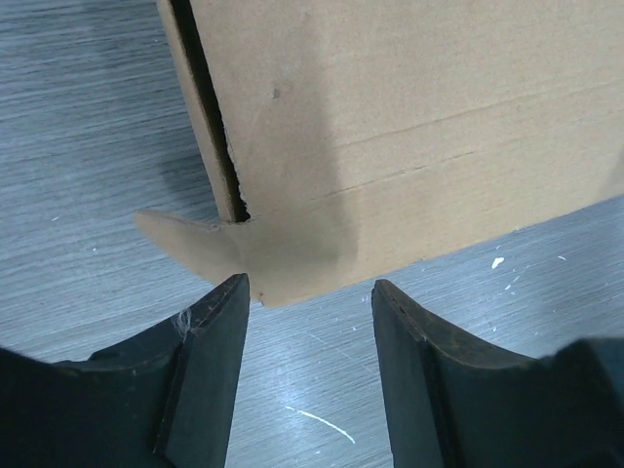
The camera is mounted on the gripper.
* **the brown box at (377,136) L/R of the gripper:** right
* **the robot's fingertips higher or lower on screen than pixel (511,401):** higher
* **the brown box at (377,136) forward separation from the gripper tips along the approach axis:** 3 cm
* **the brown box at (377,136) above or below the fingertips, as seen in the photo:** above
